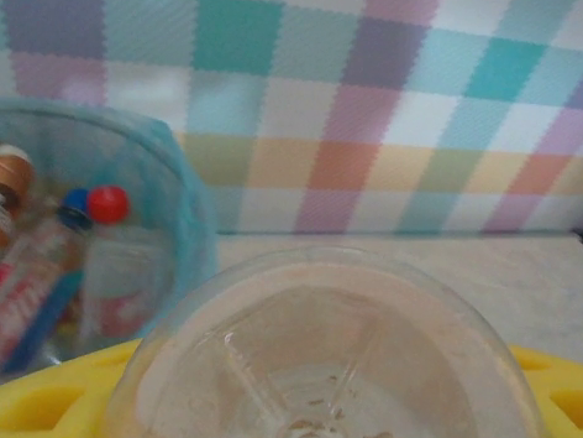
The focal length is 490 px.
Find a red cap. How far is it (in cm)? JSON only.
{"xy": [109, 203], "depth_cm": 37.6}
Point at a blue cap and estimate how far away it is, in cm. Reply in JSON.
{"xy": [75, 210], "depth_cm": 38.5}
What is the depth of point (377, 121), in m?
0.64
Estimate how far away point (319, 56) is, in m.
0.56
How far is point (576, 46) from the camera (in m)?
0.63
